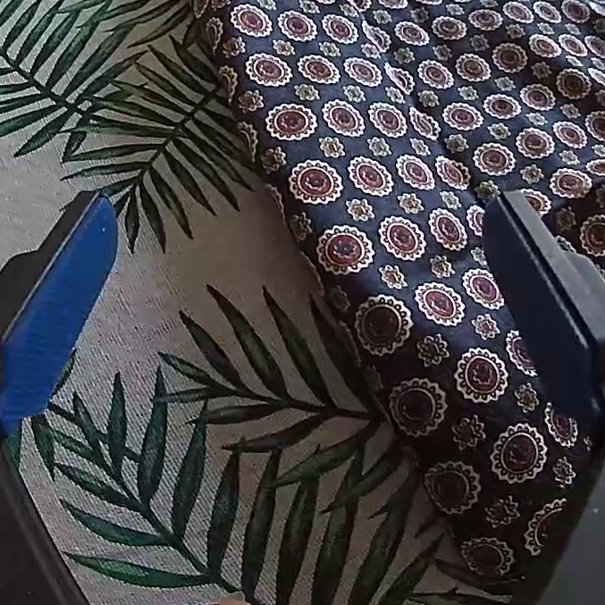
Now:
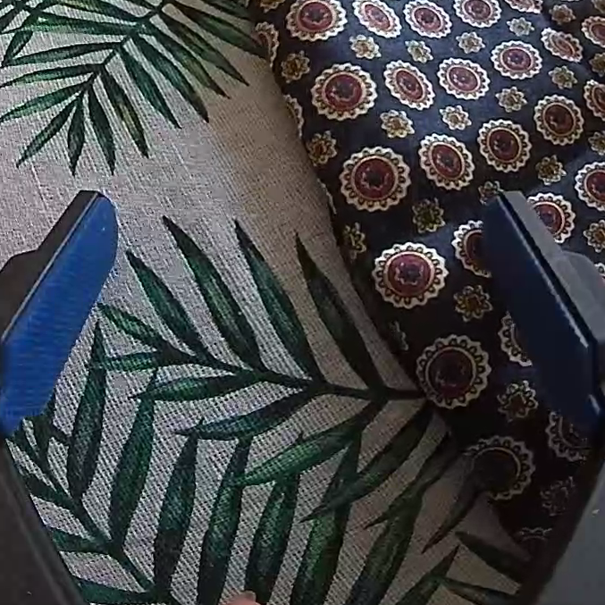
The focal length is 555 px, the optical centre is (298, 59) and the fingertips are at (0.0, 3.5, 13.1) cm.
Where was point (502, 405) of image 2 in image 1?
[455, 435]
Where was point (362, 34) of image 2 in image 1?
[329, 136]
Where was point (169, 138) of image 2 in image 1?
[208, 224]
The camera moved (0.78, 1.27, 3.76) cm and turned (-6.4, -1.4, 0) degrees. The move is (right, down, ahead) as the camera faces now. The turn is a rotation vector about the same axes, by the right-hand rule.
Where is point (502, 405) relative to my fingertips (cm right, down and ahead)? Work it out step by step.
Match in image 1: (455, 435)
Lens distortion: too large to triangulate
Depth by eye ≈ 8.8 cm
Right of the camera ≈ 4.0 cm
Down from the camera ≈ 6.8 cm
From the fingertips = (right, down, depth) - fingertips = (4.0, 6.8, 8.8) - (0.0, 3.5, 13.1) = (4.0, 3.3, -4.3) cm
Is that point where the fingertips would close? no
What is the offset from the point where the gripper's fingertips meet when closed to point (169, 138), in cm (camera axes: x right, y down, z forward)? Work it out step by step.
Match in image 1: (208, 224)
Lens distortion: small
Corrected for the turn = (208, 224) rotated by (6.4, 1.4, 0) degrees = (224, 158)
Shift in x = 224 - 169 = 55 px
Pixels from centre = 224 - 298 = -74 px
Depth = (focal length × move right - pixels from centre × move ahead) / shift = (555 × 0.78 - (-74) × 3.76) / 55 = (432.9 - (-278.24)) / 55 = 711.14 / 55 = 12.9 cm
Right of the camera = (x - centre x) × depth / focal length = (169 - 298) × 12.9 / 555 = -3.0 cm
Down from the camera = (y - centre y) × depth / focal length = (138 - 59) × 12.9 / 555 = 1.8 cm
From the fingertips = (right, down, depth) - fingertips = (-3.0, 1.8, 12.9) - (0.0, 3.5, 13.1) = (-3.0, -1.7, -0.2) cm
Is that point where the fingertips would close? maybe
